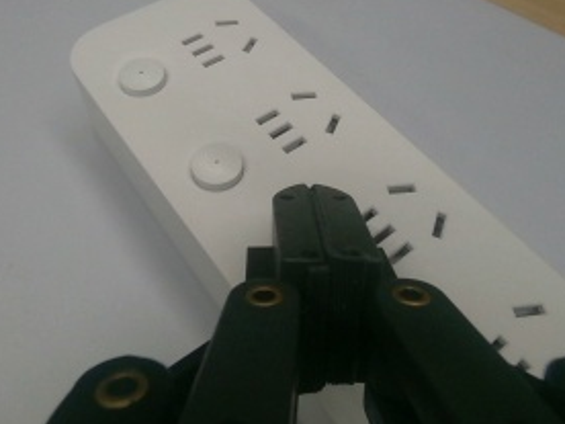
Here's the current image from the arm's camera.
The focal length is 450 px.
width of the round button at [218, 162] less than 26 mm?
Yes.
What is the camera-frame offset (left/right, up/down, forward/back) of the white power strip at [230, 119] relative to the round button at [218, 162]?
Right by 3 mm, then up by 13 mm, then forward by 10 mm.
